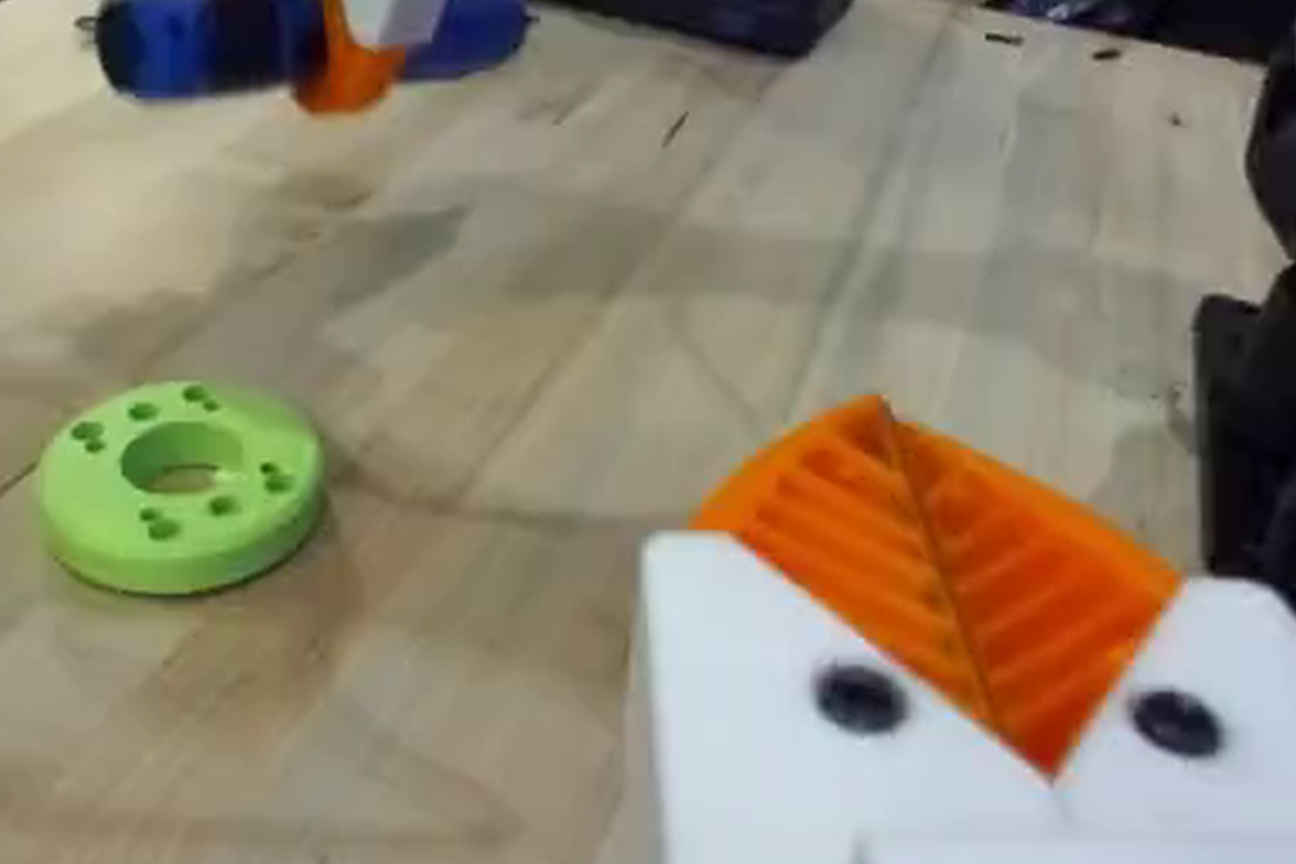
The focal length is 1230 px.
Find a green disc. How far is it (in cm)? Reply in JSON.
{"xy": [183, 467], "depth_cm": 41.5}
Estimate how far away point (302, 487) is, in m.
0.389
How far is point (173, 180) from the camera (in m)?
0.585
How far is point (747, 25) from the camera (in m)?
0.782
